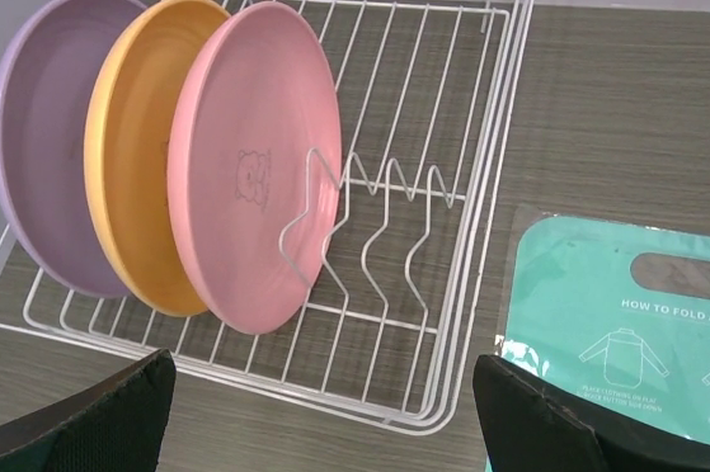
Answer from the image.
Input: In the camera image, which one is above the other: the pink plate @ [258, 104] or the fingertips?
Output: The pink plate @ [258, 104].
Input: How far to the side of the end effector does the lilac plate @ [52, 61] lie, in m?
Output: 0.161 metres to the left.
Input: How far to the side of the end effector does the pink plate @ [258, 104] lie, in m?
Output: 0.046 metres to the left.
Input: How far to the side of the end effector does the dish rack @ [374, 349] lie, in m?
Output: 0.030 metres to the right.
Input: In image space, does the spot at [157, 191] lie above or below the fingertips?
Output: Above.
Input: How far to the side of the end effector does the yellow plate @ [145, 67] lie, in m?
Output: 0.103 metres to the left.
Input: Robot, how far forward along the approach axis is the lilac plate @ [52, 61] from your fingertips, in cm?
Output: 20.9 centimetres.
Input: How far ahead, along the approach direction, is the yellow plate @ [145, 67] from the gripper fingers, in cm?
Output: 19.6 centimetres.
